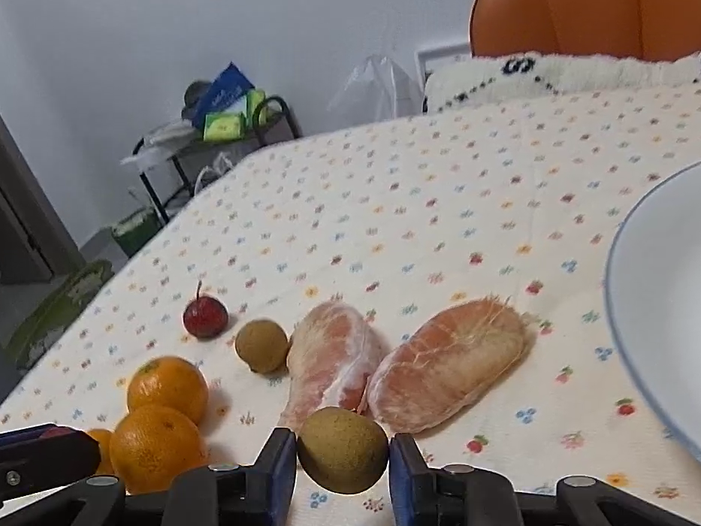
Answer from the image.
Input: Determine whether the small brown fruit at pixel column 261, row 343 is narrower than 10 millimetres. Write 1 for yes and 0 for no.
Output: 0
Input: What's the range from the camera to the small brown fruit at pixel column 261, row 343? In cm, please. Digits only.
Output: 26.5
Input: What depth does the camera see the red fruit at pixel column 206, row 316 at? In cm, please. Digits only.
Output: 31.2
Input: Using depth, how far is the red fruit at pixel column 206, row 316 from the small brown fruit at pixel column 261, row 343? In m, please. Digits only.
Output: 0.062
